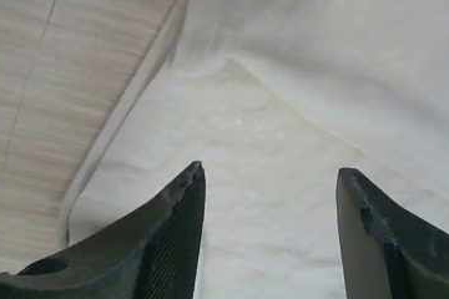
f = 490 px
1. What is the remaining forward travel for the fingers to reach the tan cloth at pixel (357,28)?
9.4 centimetres.
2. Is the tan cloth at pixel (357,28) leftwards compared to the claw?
No.
